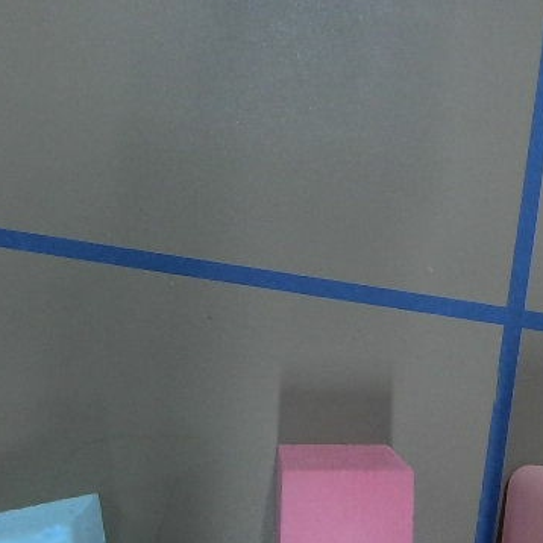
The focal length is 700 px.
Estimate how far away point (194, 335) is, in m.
0.379
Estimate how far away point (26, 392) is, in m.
0.374
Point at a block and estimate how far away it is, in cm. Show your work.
Position in the image: (345, 493)
Opposite edges: (279, 524), (411, 524)
Size in pixels = 411 − 279 = 132 px
Physical size ≈ 6.0 cm
Distance from the camera = focal length × physical size ÷ size in pixels = 700 × 6.0 ÷ 132 = 31.8 cm
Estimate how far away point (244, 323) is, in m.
0.381
